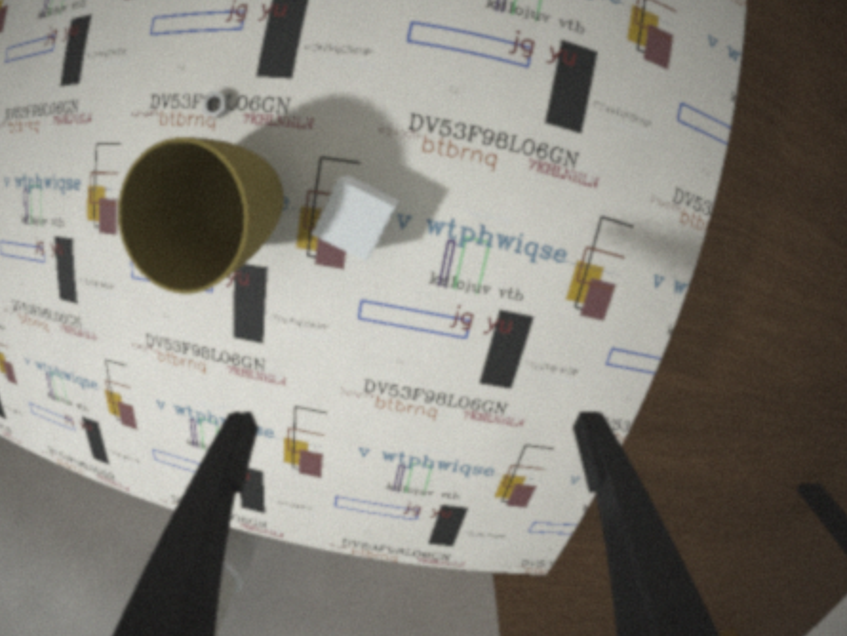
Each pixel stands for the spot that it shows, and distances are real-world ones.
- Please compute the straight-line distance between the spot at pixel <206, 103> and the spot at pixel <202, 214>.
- Approximately 7.4 centimeters.
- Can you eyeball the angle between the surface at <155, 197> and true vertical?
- Approximately 4°.
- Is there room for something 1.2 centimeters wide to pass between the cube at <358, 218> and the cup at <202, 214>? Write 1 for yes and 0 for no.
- 1
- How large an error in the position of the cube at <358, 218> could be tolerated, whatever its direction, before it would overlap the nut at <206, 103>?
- Approximately 9.3 centimeters.
